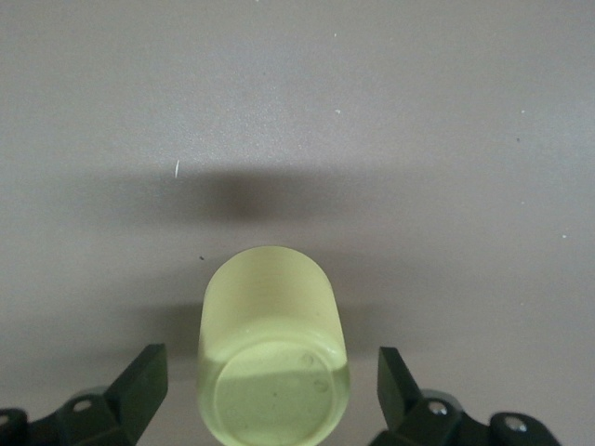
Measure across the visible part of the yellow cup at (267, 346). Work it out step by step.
Physical span ≈ 5.5 cm
Edge pixels: (199, 346), (345, 346)
Span in the image = 345 - 199 = 146 px
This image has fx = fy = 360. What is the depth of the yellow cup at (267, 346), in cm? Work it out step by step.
Depth = focal length × physical span / span in the image = 360 × 5.5 / 146 = 13.6 cm
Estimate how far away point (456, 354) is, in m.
0.227
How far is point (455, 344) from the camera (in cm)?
22.6
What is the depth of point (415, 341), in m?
0.223
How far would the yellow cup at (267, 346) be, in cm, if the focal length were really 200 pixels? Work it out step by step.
Depth = focal length × physical span / span in the image = 200 × 5.5 / 146 = 7.5 cm
